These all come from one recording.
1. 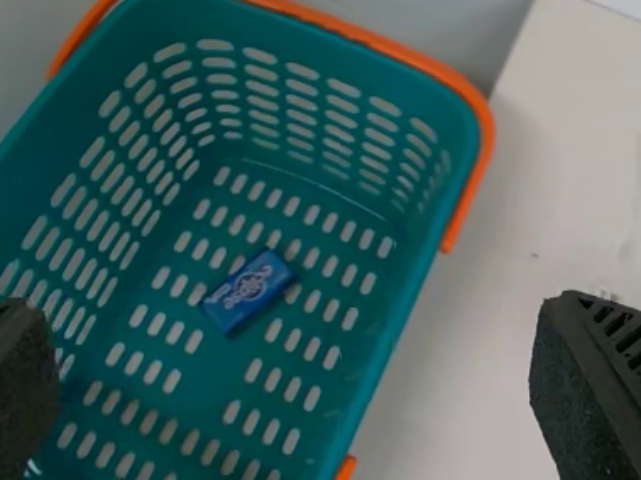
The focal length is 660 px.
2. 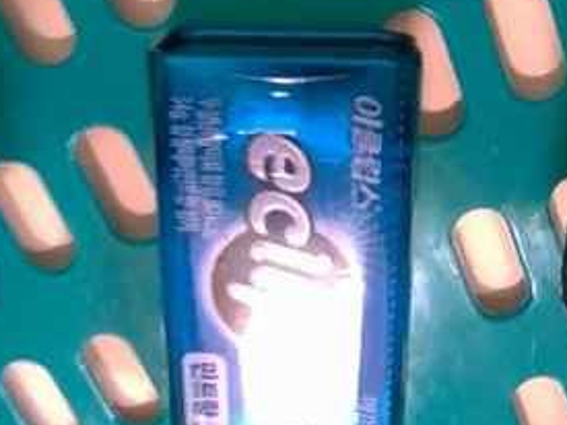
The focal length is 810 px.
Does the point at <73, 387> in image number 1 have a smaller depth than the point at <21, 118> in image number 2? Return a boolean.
false
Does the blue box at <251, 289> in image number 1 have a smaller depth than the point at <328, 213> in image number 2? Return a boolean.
false
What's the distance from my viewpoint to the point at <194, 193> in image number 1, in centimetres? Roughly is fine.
60 cm
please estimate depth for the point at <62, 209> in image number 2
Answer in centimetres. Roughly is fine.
15 cm
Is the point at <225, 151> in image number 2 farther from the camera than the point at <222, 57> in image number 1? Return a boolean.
false
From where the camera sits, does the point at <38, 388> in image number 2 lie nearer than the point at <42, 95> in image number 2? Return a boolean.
false
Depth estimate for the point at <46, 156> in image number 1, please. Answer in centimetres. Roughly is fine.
43 cm
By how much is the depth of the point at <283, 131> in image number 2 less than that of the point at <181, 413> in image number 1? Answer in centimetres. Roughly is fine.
42 cm
